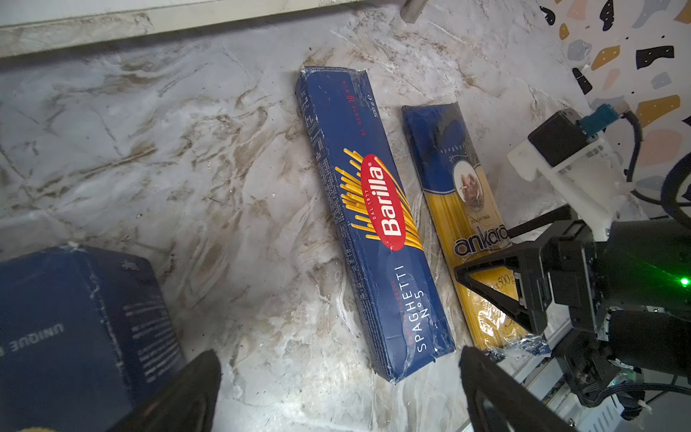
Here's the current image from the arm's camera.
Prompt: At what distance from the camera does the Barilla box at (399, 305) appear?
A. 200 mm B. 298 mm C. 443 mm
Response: A.

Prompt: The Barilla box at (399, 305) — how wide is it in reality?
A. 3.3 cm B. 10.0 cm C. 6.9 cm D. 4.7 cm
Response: C.

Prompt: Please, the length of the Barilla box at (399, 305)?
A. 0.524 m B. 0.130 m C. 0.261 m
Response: C.

